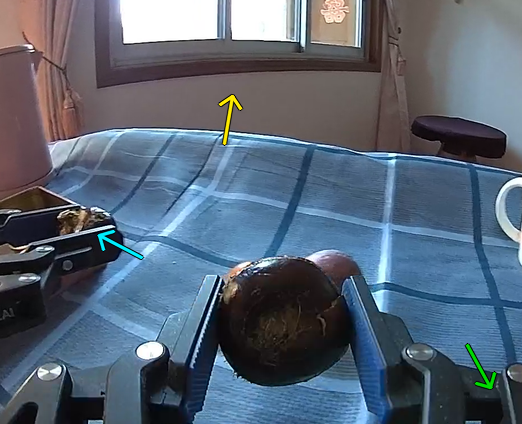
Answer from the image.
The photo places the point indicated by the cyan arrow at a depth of 15.9 cm.
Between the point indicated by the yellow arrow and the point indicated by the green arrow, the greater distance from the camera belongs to the point indicated by the yellow arrow.
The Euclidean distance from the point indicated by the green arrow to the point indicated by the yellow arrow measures 156.8 cm.
